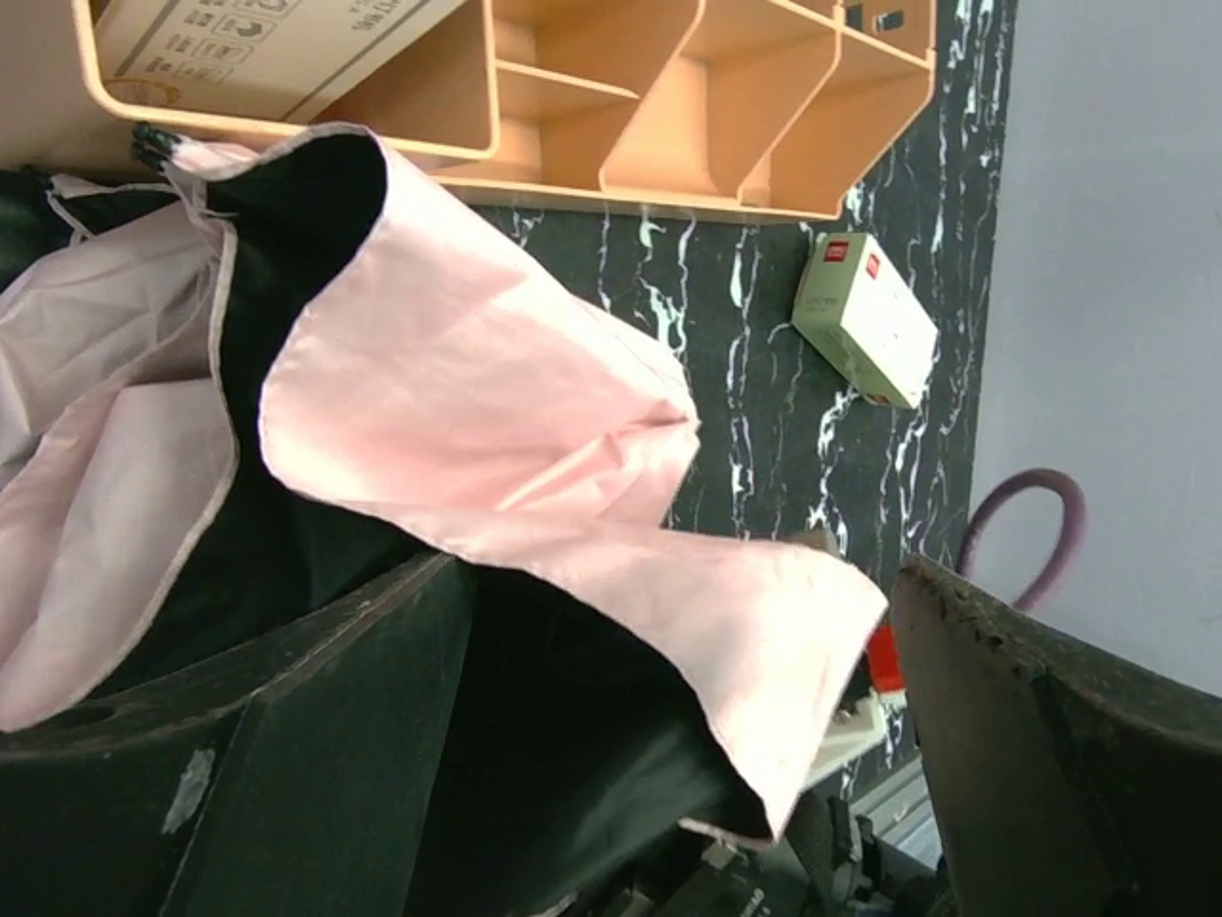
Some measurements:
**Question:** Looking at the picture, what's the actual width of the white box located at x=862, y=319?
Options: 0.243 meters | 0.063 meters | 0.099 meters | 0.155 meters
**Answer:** 0.063 meters

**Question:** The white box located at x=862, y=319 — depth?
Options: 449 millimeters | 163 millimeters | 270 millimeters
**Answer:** 449 millimeters

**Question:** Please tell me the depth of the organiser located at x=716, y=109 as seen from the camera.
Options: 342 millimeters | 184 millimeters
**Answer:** 342 millimeters

